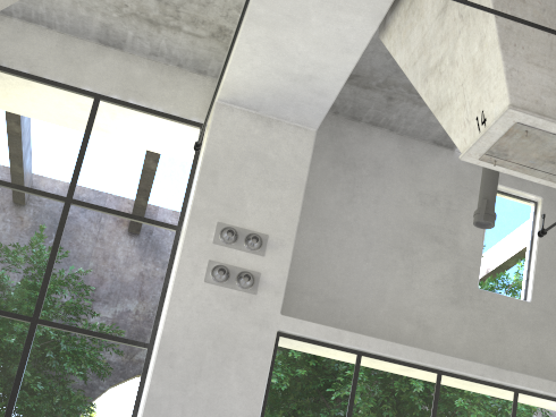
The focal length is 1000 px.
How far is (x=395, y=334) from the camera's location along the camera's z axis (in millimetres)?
13898

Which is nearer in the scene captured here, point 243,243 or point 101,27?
point 243,243

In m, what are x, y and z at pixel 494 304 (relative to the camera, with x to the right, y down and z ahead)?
(3.18, 1.40, 14.40)

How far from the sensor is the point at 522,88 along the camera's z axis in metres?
8.51

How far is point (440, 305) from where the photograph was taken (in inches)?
559

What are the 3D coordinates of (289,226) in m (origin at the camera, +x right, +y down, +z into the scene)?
(0.17, 0.24, 13.27)

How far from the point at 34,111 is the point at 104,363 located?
7.74 m

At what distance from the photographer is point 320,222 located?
561 inches

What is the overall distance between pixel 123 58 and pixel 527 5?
7128 millimetres

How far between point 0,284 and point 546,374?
18.7 meters

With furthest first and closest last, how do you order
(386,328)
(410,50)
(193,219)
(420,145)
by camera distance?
1. (420,145)
2. (386,328)
3. (193,219)
4. (410,50)

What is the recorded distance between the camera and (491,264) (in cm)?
3985

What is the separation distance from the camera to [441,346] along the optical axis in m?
14.0

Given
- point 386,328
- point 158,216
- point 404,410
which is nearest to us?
point 386,328

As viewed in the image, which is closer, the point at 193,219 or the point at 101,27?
the point at 193,219

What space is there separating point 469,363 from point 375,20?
4801 mm

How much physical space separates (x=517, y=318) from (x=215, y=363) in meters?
4.76

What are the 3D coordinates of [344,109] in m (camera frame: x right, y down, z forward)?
(0.98, -1.44, 14.71)

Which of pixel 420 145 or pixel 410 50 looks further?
pixel 420 145

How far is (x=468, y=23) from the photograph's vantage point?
9236 mm

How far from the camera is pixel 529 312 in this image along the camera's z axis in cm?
1448

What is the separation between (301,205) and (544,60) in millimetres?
5307

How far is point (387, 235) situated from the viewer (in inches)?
568
